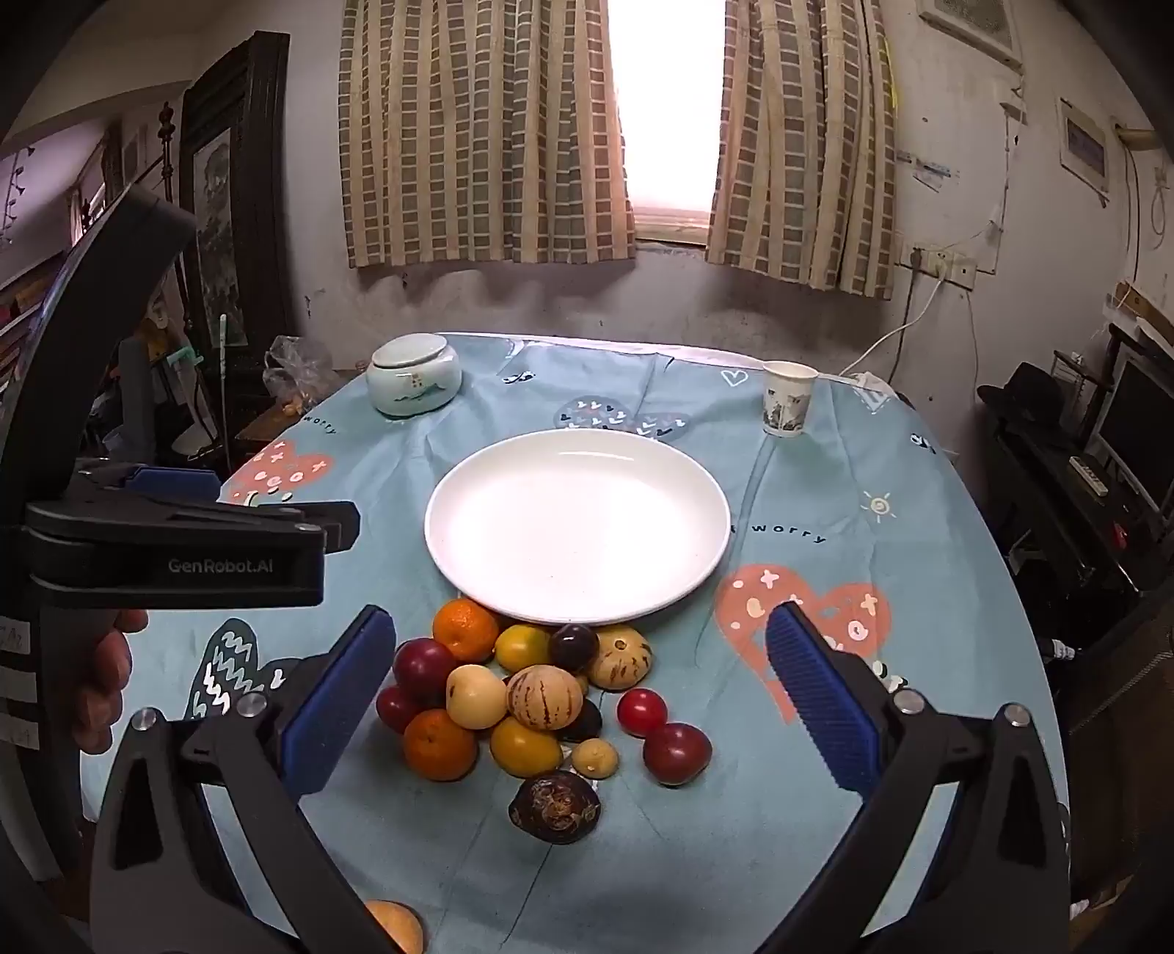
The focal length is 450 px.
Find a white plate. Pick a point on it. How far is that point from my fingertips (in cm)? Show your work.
Where the fingertips would meet: at (585, 604), depth ≈ 12.9 cm
White plate: at (556, 528), depth ≈ 39.4 cm
Forward = object depth − fingertip depth = 39.4 − 12.9 = 26.5 cm
Right of the fingertips ≈ -2.3 cm
Down from the fingertips ≈ 0.5 cm
Straight-line distance = √(forward² + right² + down²) = √(26.5² + (-2.3)² + 0.5²) = 26.6 cm
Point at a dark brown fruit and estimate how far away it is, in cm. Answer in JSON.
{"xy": [556, 806], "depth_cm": 19.1}
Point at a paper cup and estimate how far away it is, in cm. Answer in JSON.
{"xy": [789, 382], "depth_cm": 48.0}
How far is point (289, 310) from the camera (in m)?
1.352
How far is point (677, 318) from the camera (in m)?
1.131
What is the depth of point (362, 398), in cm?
60.6
